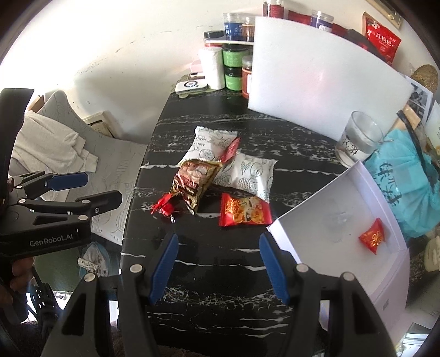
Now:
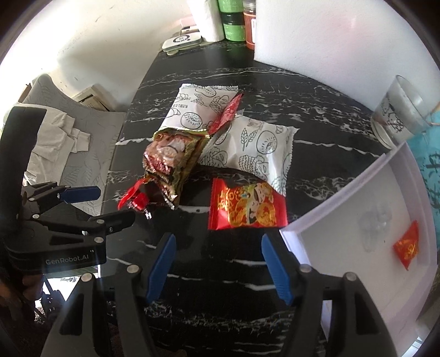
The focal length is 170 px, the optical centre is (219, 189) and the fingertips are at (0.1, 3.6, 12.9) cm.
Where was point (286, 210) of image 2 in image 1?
[270, 212]
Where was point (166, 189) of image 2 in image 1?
[190, 200]
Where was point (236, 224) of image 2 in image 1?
[238, 221]
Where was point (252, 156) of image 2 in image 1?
[247, 178]
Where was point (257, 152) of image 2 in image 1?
[250, 176]
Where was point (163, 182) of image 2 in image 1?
[188, 195]
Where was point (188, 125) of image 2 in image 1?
[205, 157]
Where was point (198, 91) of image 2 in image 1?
[211, 134]
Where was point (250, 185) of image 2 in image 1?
[246, 198]
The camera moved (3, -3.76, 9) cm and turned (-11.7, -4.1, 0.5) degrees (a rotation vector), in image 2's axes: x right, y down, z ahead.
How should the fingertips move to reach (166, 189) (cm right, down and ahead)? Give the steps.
Same point in image 1: (190, 200)
Lens distortion: small
With the camera's turn undone = (190, 200) rotated by (11.7, 4.1, -0.5) degrees = (202, 165)
Shift in x = 202 - 166 = 36 px
Pixels from centre = 202 - 219 = -17 px
Depth = (focal length * move right - pixels from centre * move ahead) / shift = (170 * 3 - (-17) * 9) / 36 = (510 - (-153)) / 36 = 663 / 36 = 18.4 cm
Right of the camera ~ -5.9 cm
Down from the camera ~ 0.0 cm
From the fingertips = (right, down, depth) - fingertips = (-5.9, 0.0, 18.4) - (0.1, 3.6, 12.9) = (-6.0, -3.6, 5.5) cm
Between the fingers? no
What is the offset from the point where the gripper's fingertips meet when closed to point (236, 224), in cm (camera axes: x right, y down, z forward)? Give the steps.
Same point in image 1: (238, 221)
Lens distortion: small
With the camera's turn undone = (238, 221) rotated by (11.7, 4.1, -0.5) degrees = (250, 186)
Shift in y = 186 - 224 = -38 px
Pixels from centre = 186 - 189 = -3 px
Depth = (focal length * move down - pixels from centre * move ahead) / shift = (170 * (-3.76) - (-3) * 9) / (-38) = (-639.2 - (-27)) / (-38) = -612.2 / (-38) = 16.1 cm
Right of the camera = (x - centre x) * depth / focal length = (236 - 219) * 16.1 / 170 = 1.6 cm
Down from the camera = (y - centre y) * depth / focal length = (224 - 189) * 16.1 / 170 = 3.3 cm
From the fingertips = (right, down, depth) - fingertips = (1.6, 3.3, 16.1) - (0.1, 3.6, 12.9) = (1.5, -0.3, 3.2) cm
Between the fingers? no
